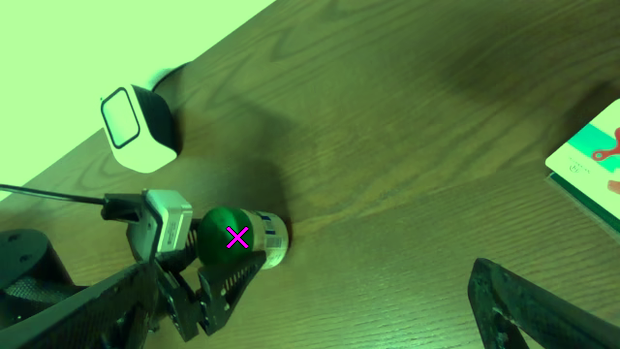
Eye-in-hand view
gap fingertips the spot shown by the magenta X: 21.4 cm
